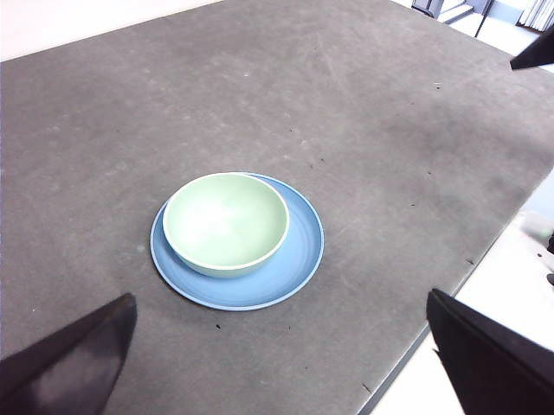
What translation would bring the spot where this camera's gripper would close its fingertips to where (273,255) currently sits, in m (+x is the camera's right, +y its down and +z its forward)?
(-0.013, 0.023, 0.311)

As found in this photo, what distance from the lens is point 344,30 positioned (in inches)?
35.37

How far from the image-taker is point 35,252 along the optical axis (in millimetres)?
445

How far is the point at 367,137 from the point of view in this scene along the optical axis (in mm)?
646

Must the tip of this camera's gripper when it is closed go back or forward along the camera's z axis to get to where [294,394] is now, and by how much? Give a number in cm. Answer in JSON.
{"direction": "forward", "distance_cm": 25.0}

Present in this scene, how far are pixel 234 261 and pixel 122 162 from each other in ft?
0.750

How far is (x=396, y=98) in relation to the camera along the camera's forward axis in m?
0.732

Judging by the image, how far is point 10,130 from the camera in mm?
574

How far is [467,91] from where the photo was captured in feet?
2.538

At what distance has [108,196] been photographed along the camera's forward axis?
0.511 meters

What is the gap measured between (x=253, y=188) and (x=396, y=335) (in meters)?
0.235

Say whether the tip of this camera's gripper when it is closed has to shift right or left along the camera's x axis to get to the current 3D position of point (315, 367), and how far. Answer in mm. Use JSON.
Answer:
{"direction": "right", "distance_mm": 31}

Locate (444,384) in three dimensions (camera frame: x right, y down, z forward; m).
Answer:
(0.160, 0.176, 0.394)

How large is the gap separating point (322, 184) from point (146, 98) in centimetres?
33.4

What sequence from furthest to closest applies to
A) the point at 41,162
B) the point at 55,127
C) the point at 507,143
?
the point at 507,143 > the point at 55,127 > the point at 41,162

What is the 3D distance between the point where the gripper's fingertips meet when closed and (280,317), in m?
0.314

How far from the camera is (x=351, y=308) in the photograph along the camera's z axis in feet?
1.441

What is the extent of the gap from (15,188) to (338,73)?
0.575 meters

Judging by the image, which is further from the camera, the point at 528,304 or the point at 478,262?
the point at 478,262

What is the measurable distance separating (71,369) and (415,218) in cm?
50.1

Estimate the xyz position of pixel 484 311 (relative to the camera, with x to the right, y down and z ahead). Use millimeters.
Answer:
(230, 119, 452)

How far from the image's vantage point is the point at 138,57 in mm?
736

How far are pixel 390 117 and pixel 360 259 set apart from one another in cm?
32.0

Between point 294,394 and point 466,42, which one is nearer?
point 294,394

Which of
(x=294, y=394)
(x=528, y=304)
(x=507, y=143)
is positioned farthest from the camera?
(x=507, y=143)

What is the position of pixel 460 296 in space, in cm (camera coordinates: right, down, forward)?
(20.8, 10.4, 46.3)

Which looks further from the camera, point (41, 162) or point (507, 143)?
point (507, 143)
